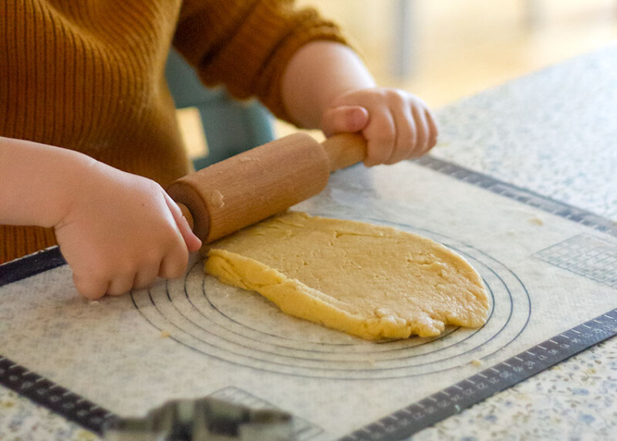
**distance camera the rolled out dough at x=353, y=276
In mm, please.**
~656 millimeters

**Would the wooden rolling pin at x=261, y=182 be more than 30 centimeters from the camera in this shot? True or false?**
true

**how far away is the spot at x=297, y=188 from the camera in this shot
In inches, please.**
~28.7 inches

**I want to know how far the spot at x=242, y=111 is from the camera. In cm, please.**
~101.5 centimeters

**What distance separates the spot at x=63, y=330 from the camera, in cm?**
~62.1 centimeters

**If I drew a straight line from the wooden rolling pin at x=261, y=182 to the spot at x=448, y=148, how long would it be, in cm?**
~21.8 centimeters

